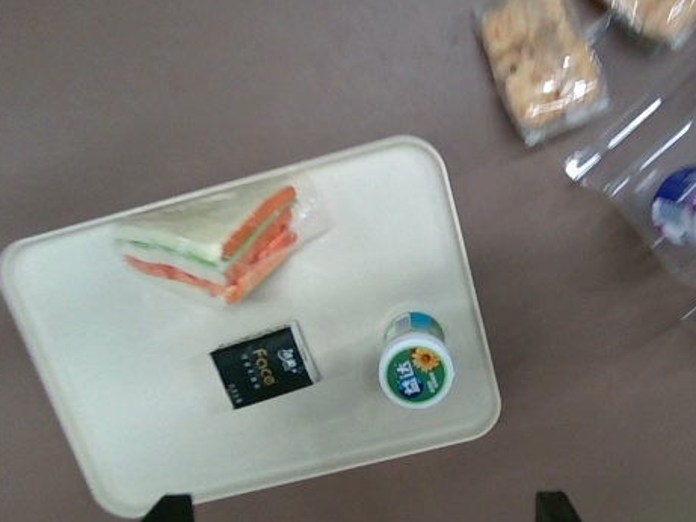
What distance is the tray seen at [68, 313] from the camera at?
Approx. 52.2 centimetres
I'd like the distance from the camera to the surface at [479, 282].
Approx. 48.3 centimetres
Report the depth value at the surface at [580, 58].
Approx. 39.4 centimetres
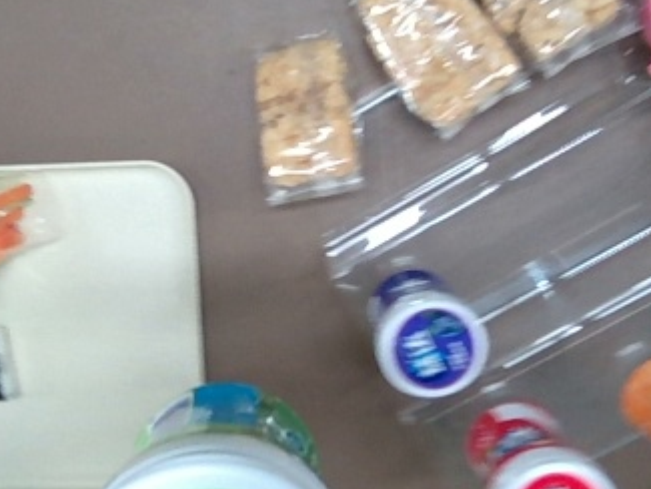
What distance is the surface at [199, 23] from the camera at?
Approx. 54.4 centimetres
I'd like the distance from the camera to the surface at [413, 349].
Approx. 40.9 centimetres
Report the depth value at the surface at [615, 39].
Approx. 50.0 centimetres
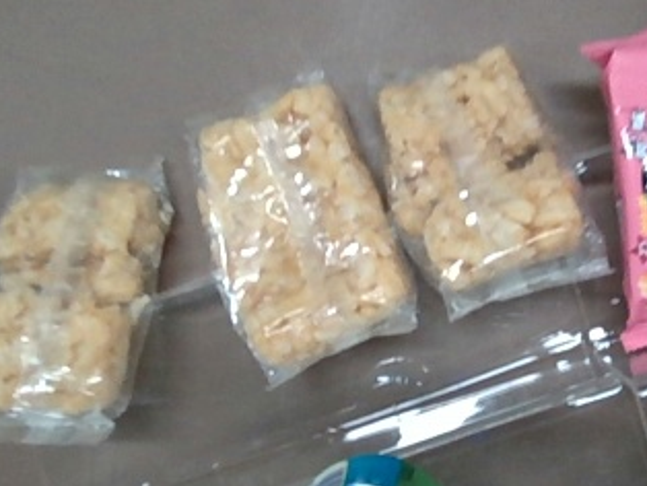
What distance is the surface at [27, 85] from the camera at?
Approx. 37.8 centimetres
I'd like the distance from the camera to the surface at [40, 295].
Approx. 32.7 centimetres
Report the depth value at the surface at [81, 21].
Approx. 37.5 centimetres
